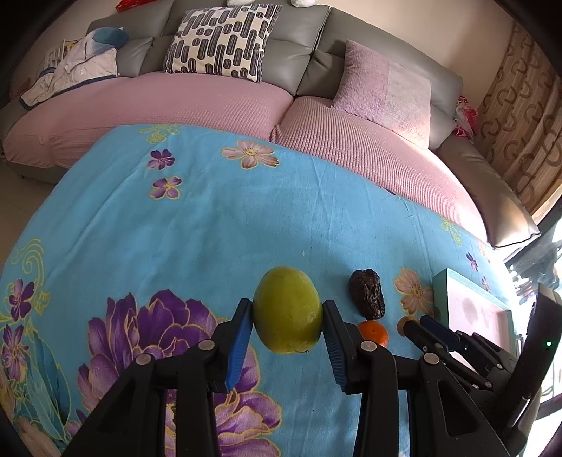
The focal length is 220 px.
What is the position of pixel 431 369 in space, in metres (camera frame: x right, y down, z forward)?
(0.053, 0.043, 0.055)

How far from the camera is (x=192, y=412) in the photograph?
4.2 cm

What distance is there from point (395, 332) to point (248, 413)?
0.175 m

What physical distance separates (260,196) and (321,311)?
19.0cm

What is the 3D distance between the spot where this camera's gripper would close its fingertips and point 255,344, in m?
0.062

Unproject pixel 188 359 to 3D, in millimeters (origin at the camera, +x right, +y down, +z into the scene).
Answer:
(-34, 40, 64)

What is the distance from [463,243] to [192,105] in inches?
27.41

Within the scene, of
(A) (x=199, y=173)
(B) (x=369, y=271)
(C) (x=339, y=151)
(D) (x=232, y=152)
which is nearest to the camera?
(B) (x=369, y=271)

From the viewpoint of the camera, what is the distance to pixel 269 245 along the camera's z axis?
0.747 ft

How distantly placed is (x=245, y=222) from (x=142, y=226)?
0.116 meters

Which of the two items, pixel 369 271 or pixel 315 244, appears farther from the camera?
pixel 315 244

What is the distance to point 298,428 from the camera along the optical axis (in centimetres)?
13.1

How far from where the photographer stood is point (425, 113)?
0.572 metres

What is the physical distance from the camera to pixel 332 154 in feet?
1.358

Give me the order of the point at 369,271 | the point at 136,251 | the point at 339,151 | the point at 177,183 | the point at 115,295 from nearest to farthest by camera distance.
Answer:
1. the point at 115,295
2. the point at 136,251
3. the point at 369,271
4. the point at 177,183
5. the point at 339,151

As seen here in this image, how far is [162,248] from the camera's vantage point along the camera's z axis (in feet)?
0.619

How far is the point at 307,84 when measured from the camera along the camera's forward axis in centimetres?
69.8

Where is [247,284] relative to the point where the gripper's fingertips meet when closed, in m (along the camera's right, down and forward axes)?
(-0.034, -0.001, 0.066)

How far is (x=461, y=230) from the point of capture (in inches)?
15.53

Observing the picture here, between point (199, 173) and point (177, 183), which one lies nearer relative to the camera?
point (177, 183)

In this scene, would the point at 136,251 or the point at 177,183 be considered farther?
the point at 177,183

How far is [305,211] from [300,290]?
0.176m

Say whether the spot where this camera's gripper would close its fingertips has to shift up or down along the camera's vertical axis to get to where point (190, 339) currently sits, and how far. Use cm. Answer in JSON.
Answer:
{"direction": "down", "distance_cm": 3.9}

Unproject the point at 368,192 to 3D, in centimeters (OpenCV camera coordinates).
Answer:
(14.1, -9.4, 33.7)

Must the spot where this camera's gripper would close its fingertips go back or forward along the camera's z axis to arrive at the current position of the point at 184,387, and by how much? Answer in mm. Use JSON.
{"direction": "back", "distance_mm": 80}

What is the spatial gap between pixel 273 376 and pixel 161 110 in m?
0.533

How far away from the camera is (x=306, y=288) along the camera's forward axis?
11.0cm
